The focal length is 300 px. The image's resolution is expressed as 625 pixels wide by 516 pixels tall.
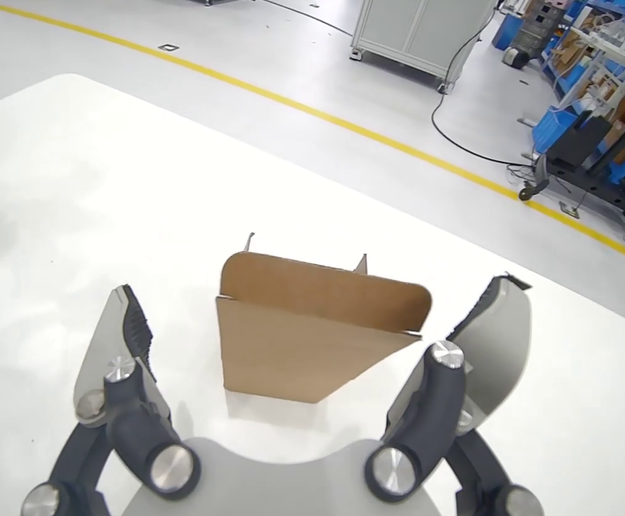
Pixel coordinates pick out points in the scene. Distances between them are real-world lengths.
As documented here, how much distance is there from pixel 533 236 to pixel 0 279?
197.7cm

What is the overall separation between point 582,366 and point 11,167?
2.321 feet

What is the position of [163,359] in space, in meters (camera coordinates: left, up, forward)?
(0.129, -0.087, 0.237)

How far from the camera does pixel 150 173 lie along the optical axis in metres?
0.356

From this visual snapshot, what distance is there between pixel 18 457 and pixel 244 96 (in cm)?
195.3

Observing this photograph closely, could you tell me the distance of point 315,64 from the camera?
7.578 ft

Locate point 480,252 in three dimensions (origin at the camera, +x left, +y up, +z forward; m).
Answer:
(-0.225, 0.007, 0.404)

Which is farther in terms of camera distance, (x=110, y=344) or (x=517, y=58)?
(x=517, y=58)

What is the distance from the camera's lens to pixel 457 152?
77.58 inches

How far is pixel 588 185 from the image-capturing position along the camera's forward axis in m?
1.815

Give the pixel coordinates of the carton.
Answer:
[306,336]

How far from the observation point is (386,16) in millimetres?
2329

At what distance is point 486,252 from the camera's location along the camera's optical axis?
40.7 centimetres

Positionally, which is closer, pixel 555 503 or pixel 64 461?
pixel 64 461

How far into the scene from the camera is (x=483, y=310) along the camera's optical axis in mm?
86

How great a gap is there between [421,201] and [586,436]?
4.493 ft

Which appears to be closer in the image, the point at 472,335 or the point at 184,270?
the point at 472,335

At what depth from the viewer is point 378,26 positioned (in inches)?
94.11
